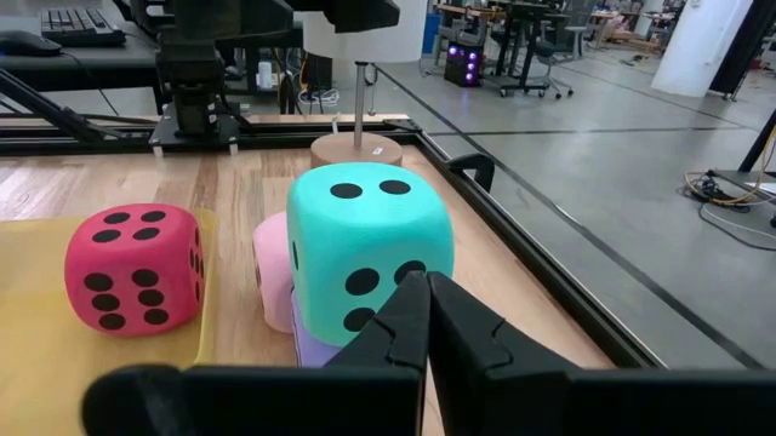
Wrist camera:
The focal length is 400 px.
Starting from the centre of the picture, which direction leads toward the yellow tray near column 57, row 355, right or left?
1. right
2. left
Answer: 2. left
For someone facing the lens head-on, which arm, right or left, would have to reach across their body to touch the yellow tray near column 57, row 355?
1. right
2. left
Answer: 2. left
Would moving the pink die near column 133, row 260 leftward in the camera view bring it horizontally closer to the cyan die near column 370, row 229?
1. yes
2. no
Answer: 2. no
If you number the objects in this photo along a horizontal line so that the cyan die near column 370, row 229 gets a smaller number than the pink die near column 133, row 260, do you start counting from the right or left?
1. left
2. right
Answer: 2. right
